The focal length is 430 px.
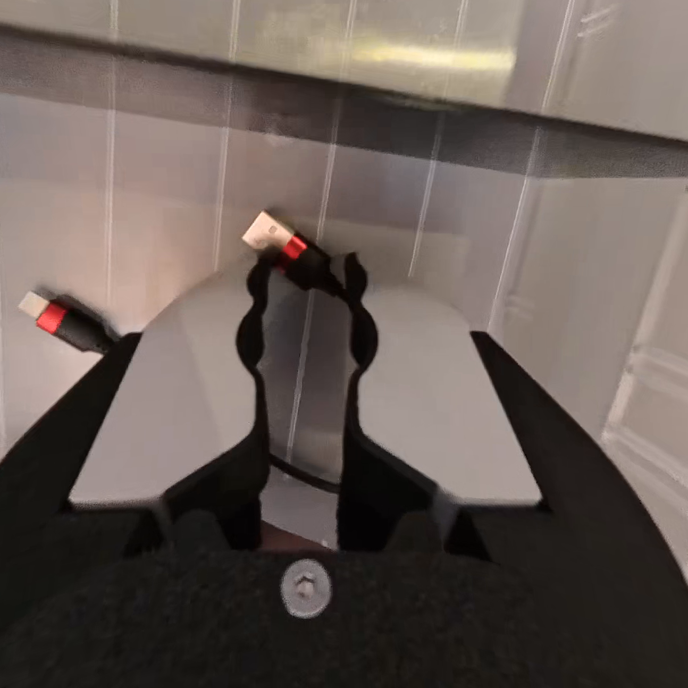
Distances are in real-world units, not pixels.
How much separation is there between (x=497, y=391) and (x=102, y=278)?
0.409ft

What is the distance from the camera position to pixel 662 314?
0.366 feet

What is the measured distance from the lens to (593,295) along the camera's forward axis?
0.131 meters

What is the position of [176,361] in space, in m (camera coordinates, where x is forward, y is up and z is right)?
(0.084, -0.003, -0.033)

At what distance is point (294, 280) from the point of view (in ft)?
0.462

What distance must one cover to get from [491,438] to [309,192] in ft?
0.318

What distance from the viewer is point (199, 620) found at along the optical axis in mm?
50

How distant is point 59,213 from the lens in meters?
0.126

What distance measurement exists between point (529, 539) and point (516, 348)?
0.109 m

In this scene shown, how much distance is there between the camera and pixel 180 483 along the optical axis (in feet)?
0.214

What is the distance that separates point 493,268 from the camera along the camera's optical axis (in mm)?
158

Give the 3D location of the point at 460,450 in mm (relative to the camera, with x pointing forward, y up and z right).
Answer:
(73, -16, 19)

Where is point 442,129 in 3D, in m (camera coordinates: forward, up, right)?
(0.084, 0.044, 0.020)

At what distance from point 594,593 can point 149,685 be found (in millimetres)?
51

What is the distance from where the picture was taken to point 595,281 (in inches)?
5.09

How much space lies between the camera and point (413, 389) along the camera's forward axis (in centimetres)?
8.3
